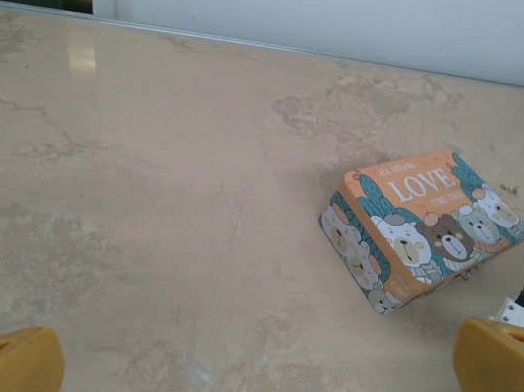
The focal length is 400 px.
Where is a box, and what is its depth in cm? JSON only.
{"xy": [410, 223], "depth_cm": 36.9}
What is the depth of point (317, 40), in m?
0.745
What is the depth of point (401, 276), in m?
0.342
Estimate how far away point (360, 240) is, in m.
0.382
